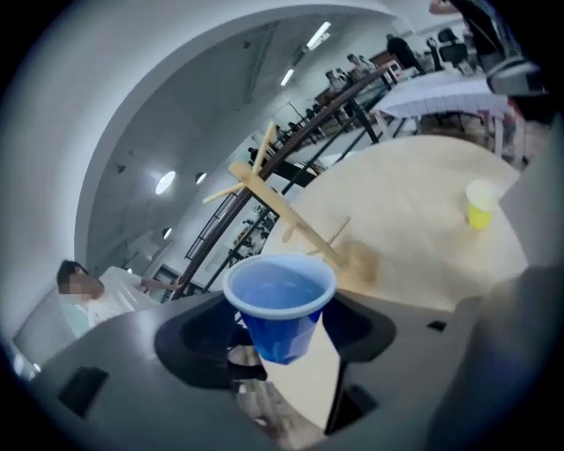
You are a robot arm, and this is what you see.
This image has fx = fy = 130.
Q1. From the camera, how far is the spot at (383,275)?
A1. Approx. 23.2 centimeters

Q2. How far from the camera would you say the spot at (390,193) is?
A2. Approx. 32.2 centimeters

Q3. Estimate the distance between the camera and the spot at (345,138).
A3. Approx. 263.4 centimeters

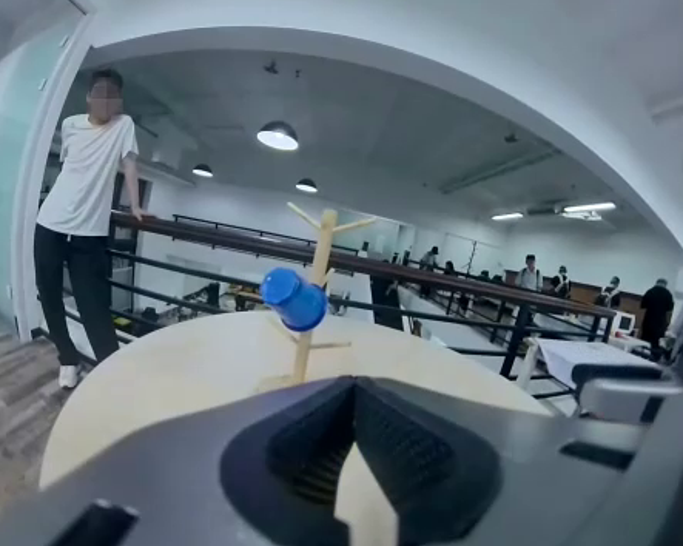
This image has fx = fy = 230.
Q4. From the camera, how far is the spot at (429,65)?
A4. Approx. 96.3 centimeters

Q5. How far from the camera would you say the spot at (210,387) is?
A5. Approx. 37.1 centimeters

Q6. Estimate the distance between the camera and the spot at (521,374).
A6. Approx. 102.7 centimeters

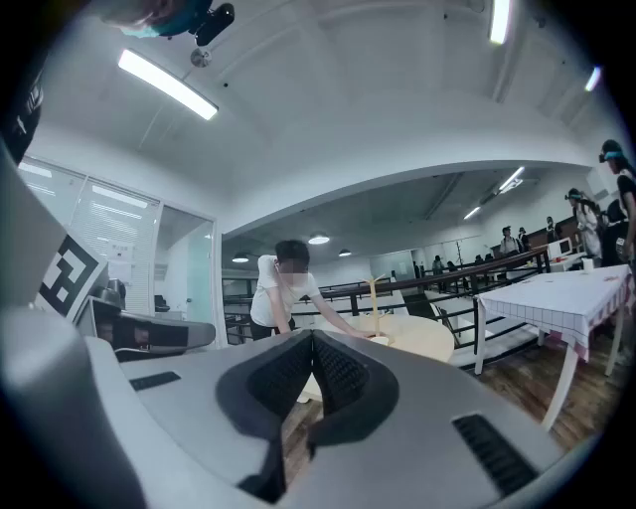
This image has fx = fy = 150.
Q7. From the camera, how far is the spot at (226,145)?
A7. Approx. 197.5 centimeters

Q8. How far from the camera would you say the spot at (274,137) is?
A8. Approx. 217.9 centimeters

Q9. Estimate the distance between the camera and the spot at (367,173).
A9. Approx. 155.4 centimeters

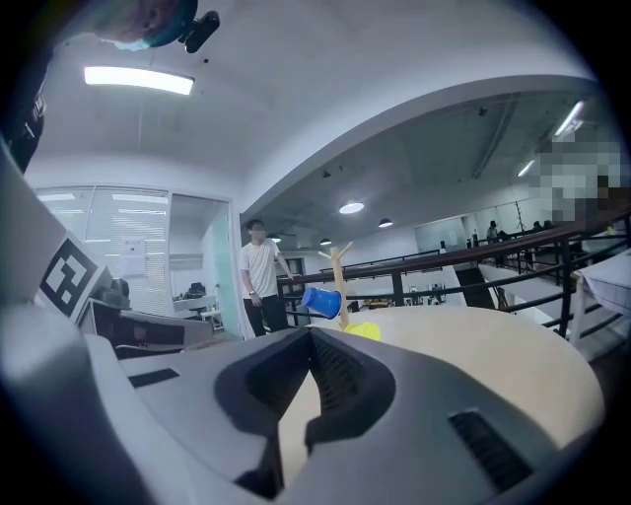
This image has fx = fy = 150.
Q10. From the camera, how far is the spot at (308,298)?
A10. Approx. 32.6 centimeters

Q11. How far from the camera would you say the spot at (243,142) is?
A11. Approx. 211.3 centimeters

Q12. Estimate the distance between the camera and the spot at (256,158).
A12. Approx. 207.3 centimeters

